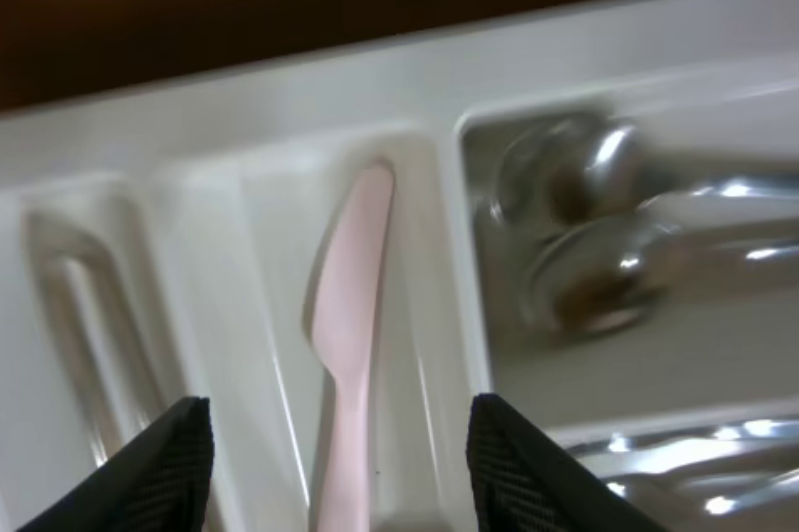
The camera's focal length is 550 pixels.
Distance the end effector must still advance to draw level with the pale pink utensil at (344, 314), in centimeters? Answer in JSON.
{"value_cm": 9.9}

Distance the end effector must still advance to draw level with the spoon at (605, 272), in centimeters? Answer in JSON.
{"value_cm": 8.6}

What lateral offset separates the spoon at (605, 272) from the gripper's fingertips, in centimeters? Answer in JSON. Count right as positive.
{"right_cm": 8.8}

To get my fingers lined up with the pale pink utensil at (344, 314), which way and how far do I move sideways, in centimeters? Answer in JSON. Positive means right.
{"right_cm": 0.1}

